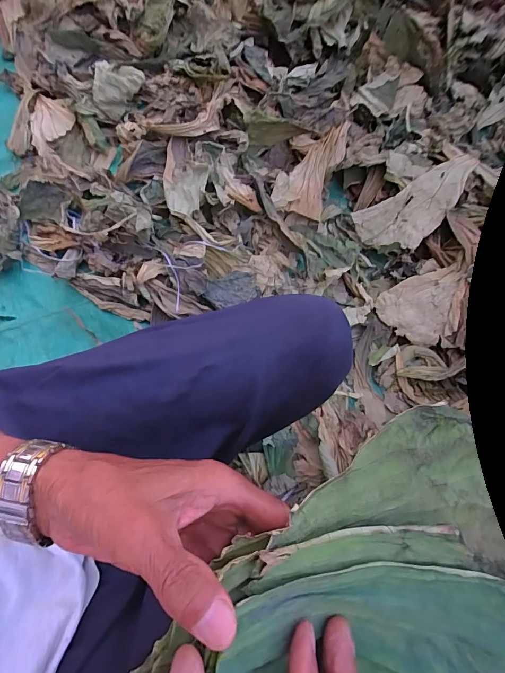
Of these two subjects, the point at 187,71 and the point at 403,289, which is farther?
the point at 187,71

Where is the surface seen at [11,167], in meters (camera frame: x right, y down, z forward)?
(-0.551, -0.387, 0.833)

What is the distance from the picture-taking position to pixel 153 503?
16.5 centimetres

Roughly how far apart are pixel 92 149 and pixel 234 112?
1.136 feet

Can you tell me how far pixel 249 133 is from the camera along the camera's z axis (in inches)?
31.50

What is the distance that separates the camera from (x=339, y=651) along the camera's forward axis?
0.169 meters

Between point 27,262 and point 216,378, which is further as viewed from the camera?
point 27,262

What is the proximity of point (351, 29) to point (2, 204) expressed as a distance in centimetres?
87.7

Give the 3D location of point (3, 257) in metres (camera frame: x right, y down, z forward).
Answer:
(-0.496, -0.158, 0.726)

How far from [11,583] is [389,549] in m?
0.253

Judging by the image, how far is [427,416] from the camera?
0.589 ft

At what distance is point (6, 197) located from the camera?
742mm

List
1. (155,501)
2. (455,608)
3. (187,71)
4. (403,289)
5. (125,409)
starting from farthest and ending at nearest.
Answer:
(187,71) > (403,289) > (125,409) > (455,608) > (155,501)

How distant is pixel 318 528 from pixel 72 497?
113 millimetres

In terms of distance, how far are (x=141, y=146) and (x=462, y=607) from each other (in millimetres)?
884

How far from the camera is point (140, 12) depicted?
1028 mm

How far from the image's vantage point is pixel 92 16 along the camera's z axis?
101.9 centimetres

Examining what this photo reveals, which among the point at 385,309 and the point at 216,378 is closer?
the point at 216,378

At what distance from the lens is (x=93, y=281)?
0.712 m

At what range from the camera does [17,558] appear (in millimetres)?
252

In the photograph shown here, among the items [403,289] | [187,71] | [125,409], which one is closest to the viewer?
[125,409]

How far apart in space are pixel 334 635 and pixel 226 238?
64.7 cm

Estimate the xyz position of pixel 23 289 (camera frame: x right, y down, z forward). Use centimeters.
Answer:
(-46.1, -9.5, 73.3)
